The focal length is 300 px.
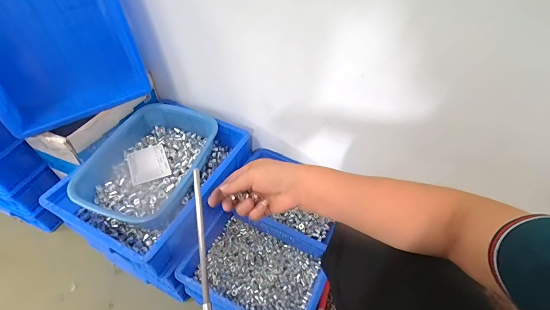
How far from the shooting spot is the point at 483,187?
2.651ft

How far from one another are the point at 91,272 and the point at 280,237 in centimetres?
55.7

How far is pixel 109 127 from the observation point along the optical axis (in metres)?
0.762

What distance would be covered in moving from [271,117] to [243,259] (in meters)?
0.374

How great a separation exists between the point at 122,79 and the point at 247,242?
53.5cm

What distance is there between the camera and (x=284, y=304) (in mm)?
688

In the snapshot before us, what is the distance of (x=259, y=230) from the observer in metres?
0.785

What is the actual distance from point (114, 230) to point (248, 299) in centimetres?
34.6

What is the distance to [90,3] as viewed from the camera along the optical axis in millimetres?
696

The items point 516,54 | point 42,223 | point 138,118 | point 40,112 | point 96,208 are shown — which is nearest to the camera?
point 516,54

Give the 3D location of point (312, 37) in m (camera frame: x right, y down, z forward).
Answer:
(0.079, -0.244, 0.625)

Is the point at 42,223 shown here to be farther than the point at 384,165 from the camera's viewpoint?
Yes

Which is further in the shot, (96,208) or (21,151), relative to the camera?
(21,151)

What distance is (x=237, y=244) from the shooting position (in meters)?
0.785

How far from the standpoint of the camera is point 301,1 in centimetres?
56.7

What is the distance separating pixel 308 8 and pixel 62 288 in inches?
37.45

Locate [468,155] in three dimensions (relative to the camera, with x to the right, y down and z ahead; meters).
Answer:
(0.516, 0.001, 0.800)

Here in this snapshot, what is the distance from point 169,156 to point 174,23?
0.323 metres

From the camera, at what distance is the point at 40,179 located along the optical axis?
2.839 feet

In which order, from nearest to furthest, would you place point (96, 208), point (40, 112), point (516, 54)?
1. point (516, 54)
2. point (96, 208)
3. point (40, 112)

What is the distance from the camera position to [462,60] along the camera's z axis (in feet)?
2.157

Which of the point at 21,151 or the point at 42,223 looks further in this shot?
the point at 42,223

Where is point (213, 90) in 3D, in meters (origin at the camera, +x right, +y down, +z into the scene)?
(-0.163, -0.172, 0.795)
